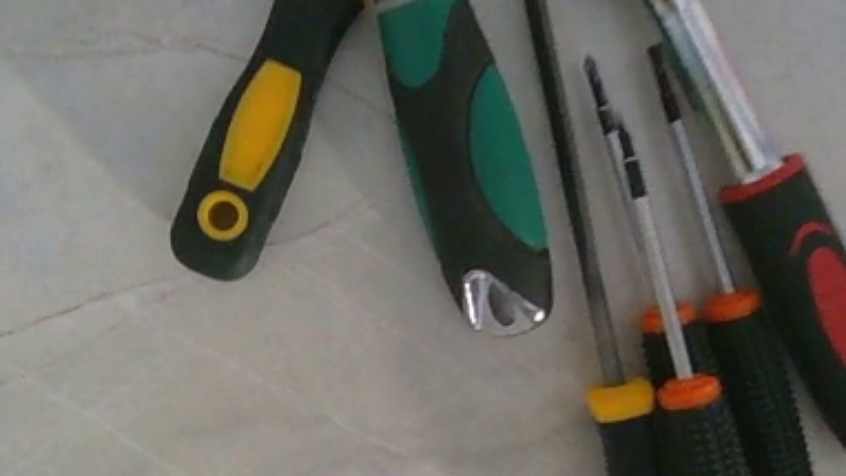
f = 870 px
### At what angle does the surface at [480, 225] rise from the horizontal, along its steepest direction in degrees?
19

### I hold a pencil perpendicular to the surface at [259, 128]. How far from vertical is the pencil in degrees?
6

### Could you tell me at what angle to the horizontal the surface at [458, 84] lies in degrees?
3

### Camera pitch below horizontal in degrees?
86

